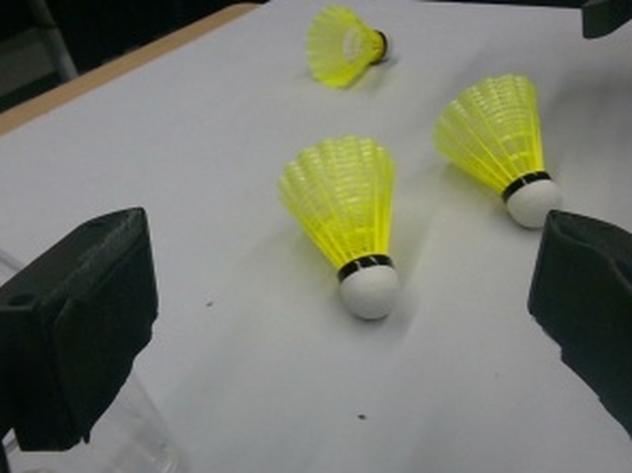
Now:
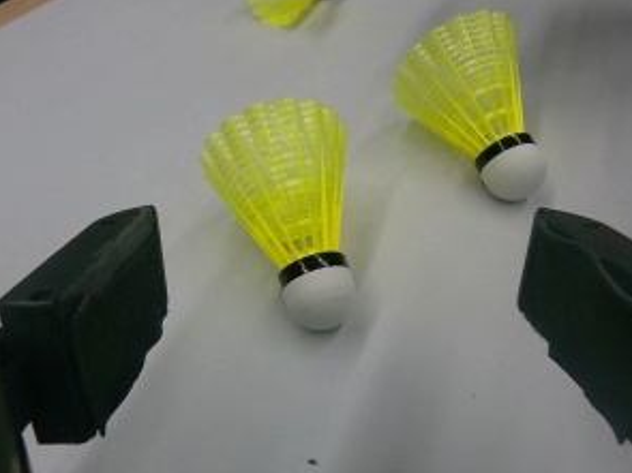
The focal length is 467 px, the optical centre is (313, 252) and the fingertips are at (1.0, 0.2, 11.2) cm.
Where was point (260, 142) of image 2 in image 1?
[328, 168]
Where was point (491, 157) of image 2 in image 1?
[515, 190]
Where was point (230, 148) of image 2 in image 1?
[304, 173]
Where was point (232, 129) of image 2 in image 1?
[306, 158]
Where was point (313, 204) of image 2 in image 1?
[368, 217]
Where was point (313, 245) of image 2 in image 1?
[366, 249]
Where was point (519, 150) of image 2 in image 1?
[538, 185]
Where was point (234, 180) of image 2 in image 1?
[305, 198]
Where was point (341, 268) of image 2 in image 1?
[389, 268]
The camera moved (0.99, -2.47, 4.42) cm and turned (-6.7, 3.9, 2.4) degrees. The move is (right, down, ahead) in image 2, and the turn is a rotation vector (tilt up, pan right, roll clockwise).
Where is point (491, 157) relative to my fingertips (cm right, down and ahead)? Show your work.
Same point in image 1: (515, 190)
Lens distortion: small
With the camera's turn undone = (515, 190) rotated by (6.7, -3.9, -2.4) degrees = (479, 128)
Shift in y = 128 - 157 = -29 px
Pixels from centre = 128 - 252 = -124 px
Depth = (focal length * move down - pixels from centre * move ahead) / shift = (467 * (-2.47) - (-124) * 4.42) / (-29) = (-1153.49 - (-548.08)) / (-29) = -605.41 / (-29) = 20.9 cm
Right of the camera = (x - centre x) * depth / focal length = (491 - 313) * 20.9 / 467 = 8.0 cm
Down from the camera = (y - centre y) * depth / focal length = (157 - 252) * 20.9 / 467 = -4.3 cm
From the fingertips = (right, down, depth) - fingertips = (8.0, -4.3, 20.9) - (1.0, 0.2, 11.2) = (7.0, -4.5, 9.7) cm
Between the fingers? no
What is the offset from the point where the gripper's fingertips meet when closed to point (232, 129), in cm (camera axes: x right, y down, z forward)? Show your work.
Same point in image 1: (306, 158)
Lens distortion: small
With the camera's turn undone = (306, 158) rotated by (6.7, -3.9, -2.4) degrees = (268, 100)
Shift in x = 268 - 232 = 36 px
Pixels from centre = 268 - 313 = -45 px
Depth = (focal length * move right - pixels from centre * move ahead) / shift = (467 * 0.99 - (-45) * 4.42) / 36 = (462.33 - (-198.9)) / 36 = 661.23 / 36 = 18.4 cm
Right of the camera = (x - centre x) * depth / focal length = (232 - 313) * 18.4 / 467 = -3.2 cm
Down from the camera = (y - centre y) * depth / focal length = (129 - 252) * 18.4 / 467 = -4.8 cm
From the fingertips = (right, down, depth) - fingertips = (-3.2, -4.8, 18.4) - (1.0, 0.2, 11.2) = (-4.2, -5.0, 7.2) cm
Between the fingers? no
